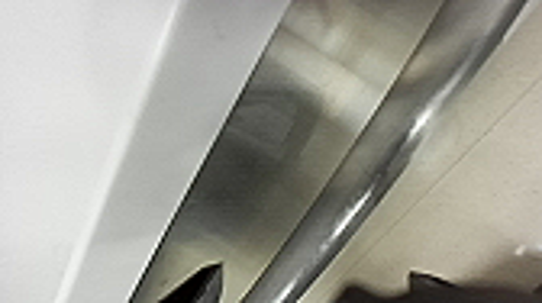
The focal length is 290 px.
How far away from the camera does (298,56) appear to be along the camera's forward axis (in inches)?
4.73

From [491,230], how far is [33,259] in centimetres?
99.6

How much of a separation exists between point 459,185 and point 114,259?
2.887ft

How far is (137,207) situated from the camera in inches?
4.69

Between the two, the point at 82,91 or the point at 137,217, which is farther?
the point at 137,217

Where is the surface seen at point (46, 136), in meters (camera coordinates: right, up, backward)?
(-0.073, 0.005, -0.095)

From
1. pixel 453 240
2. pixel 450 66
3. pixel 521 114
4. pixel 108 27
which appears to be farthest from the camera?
pixel 453 240

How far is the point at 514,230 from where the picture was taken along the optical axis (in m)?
0.799

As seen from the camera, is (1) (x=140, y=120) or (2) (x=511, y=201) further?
(2) (x=511, y=201)

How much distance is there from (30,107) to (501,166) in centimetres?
94.8

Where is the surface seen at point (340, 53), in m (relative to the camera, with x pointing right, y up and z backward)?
(0.030, 0.042, -0.124)

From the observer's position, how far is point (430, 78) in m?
0.103

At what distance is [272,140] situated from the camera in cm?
14.1

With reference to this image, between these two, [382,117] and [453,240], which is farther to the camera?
[453,240]

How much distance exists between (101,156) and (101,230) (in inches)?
1.43

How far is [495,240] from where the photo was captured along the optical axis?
0.814 m

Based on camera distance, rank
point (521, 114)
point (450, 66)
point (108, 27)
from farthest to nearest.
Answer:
point (521, 114), point (450, 66), point (108, 27)

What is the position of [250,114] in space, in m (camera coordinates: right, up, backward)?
(-0.009, 0.016, -0.129)

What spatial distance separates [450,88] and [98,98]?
115 millimetres

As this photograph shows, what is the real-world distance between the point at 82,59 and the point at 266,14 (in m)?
0.057

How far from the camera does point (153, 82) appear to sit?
0.292ft

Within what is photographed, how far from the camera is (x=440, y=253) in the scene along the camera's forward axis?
2.833ft

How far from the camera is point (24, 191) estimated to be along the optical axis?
105 mm
